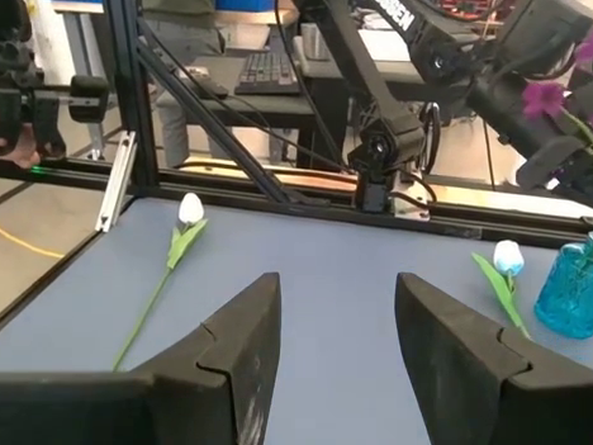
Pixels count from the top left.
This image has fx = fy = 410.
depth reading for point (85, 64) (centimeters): 236.7
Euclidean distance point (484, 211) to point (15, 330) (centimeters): 62.4
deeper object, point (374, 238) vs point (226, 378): point (374, 238)
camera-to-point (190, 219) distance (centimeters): 56.9
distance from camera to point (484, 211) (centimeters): 62.6
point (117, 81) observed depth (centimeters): 57.0
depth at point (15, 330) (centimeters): 40.7
